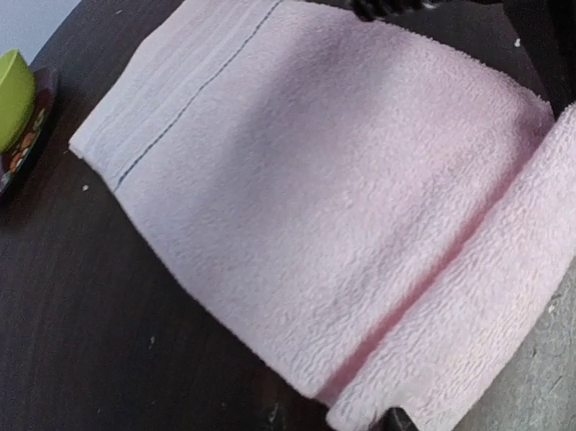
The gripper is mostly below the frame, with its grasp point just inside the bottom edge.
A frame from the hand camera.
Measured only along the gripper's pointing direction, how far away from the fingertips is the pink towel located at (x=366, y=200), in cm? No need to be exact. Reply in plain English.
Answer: The fingertips would draw even with the pink towel located at (x=366, y=200) after a forward move of 5 cm.
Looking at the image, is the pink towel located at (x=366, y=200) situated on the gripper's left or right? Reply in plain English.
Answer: With respect to the fingers, the pink towel located at (x=366, y=200) is located on the right.
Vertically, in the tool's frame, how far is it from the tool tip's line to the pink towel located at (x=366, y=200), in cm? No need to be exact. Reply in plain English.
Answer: The vertical component of the pink towel located at (x=366, y=200)'s offset from the gripper axis, in the wrist image, is 5 cm up.
